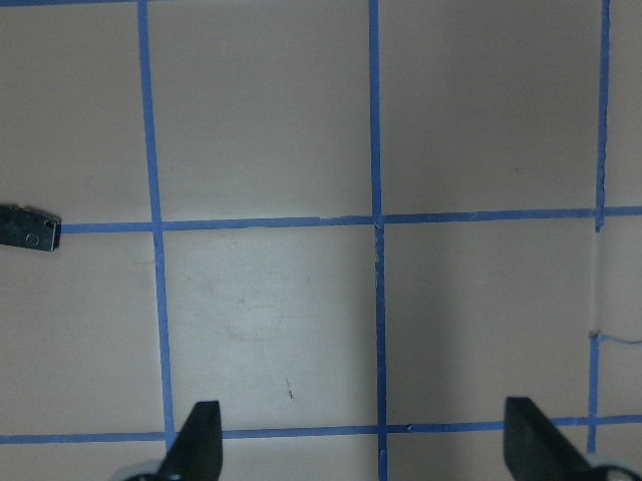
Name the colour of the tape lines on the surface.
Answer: Blue.
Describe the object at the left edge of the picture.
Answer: It is a dark, flat, roughly rectangular piece with a small round feature near its end.
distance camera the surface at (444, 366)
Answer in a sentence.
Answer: From the lens, the surface at (444, 366) is about 52.6 cm away.
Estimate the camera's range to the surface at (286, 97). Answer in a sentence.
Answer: Looking through the camera, the surface at (286, 97) is about 49.5 cm away.
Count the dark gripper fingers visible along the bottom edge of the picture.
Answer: There are two gripper fingers.
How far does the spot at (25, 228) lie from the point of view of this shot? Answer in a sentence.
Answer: The distance between the lens and the spot at (25, 228) is 49.4 cm.
